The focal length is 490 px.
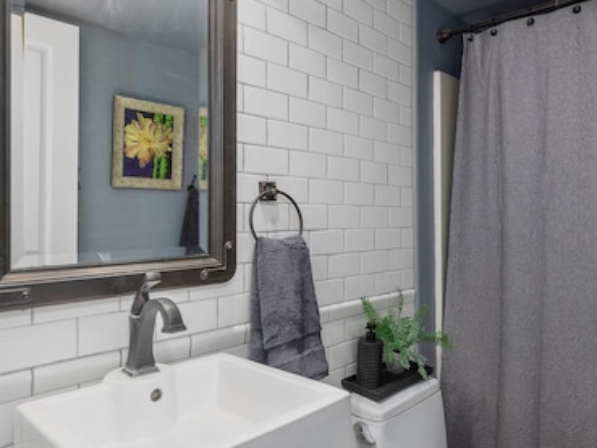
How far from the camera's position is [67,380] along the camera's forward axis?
107cm

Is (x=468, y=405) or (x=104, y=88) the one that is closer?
(x=104, y=88)

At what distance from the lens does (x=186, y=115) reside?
1303 millimetres

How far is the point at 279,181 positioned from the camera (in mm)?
1480

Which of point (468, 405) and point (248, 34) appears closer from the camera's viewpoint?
point (248, 34)

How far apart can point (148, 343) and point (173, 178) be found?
0.42 meters

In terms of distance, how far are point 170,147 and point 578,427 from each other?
1.63 metres

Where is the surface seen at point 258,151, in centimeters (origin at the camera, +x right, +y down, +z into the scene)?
(-11, -20, 143)

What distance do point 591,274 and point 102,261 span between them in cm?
153

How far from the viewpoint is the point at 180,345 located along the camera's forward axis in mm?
1246

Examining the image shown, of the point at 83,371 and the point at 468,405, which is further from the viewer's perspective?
the point at 468,405

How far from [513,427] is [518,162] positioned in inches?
40.3

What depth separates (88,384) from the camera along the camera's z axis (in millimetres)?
1101

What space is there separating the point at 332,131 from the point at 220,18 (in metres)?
0.50

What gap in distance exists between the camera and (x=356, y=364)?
164cm

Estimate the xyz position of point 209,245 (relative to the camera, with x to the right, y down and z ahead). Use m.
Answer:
(-0.23, 0.06, 1.32)

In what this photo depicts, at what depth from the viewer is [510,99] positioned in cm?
186

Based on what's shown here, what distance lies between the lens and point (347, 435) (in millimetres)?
999

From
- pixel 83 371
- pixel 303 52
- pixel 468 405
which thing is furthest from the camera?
pixel 468 405

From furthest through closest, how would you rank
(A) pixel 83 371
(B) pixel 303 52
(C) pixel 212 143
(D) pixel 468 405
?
(D) pixel 468 405 → (B) pixel 303 52 → (C) pixel 212 143 → (A) pixel 83 371

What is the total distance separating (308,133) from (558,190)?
3.07ft

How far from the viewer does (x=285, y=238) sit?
4.76 feet

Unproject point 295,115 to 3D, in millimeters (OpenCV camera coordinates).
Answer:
(-4, -329, 1535)
